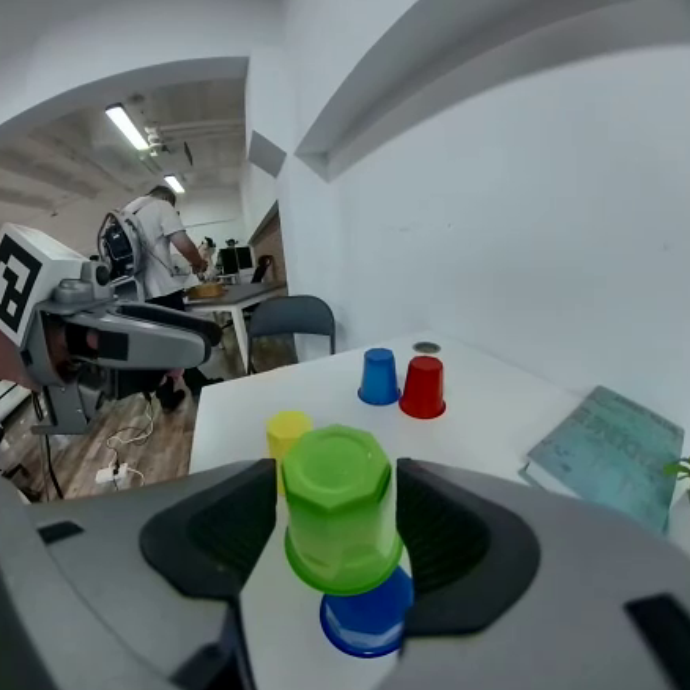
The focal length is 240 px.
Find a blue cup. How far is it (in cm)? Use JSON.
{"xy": [380, 388], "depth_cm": 36.8}
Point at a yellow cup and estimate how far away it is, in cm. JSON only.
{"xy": [289, 424], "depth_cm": 23.4}
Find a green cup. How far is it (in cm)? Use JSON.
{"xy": [341, 545], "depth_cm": 8.8}
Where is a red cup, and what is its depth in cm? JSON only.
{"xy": [421, 399], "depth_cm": 32.9}
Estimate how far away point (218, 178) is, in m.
4.125
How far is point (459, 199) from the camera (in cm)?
46.0
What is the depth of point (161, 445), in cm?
139.0
